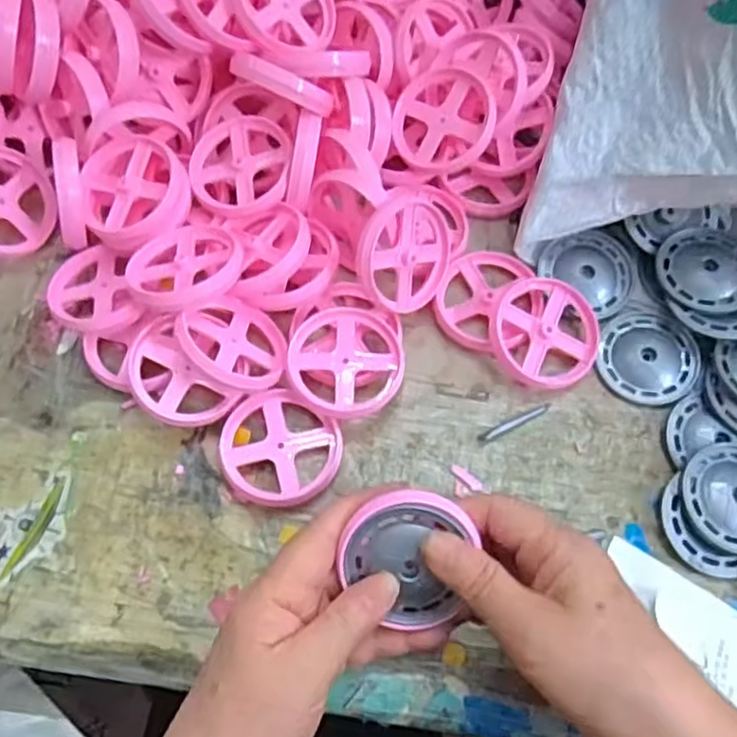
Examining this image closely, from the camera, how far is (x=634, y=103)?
0.412m

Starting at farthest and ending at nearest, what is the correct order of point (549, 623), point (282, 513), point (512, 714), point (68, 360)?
point (68, 360), point (282, 513), point (512, 714), point (549, 623)

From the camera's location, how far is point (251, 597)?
0.964 ft

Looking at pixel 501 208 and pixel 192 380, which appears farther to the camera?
pixel 501 208

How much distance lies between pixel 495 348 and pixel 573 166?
124 millimetres

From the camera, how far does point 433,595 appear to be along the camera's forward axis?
311 mm

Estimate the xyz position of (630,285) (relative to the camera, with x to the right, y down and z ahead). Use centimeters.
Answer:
(16.0, -5.1, 42.1)

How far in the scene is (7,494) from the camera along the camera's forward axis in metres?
0.372

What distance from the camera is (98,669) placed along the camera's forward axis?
334mm

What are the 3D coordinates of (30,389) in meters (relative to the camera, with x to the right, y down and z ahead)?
(-0.194, 0.012, 0.396)

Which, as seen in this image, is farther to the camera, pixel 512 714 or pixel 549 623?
pixel 512 714

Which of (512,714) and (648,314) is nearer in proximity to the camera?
(512,714)

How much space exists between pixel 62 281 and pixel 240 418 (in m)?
0.144

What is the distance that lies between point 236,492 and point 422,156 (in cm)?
23.3

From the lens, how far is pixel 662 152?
0.406 metres

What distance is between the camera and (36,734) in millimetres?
367

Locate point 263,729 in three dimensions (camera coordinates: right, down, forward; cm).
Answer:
(-4.2, 14.3, 27.3)

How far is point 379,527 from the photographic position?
0.307 m

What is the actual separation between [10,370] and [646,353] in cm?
37.1

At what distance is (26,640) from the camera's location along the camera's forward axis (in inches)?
13.33

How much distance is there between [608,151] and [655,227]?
0.055 meters

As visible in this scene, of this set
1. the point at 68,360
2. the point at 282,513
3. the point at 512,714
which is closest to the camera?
the point at 512,714

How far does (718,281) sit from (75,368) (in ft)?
1.243
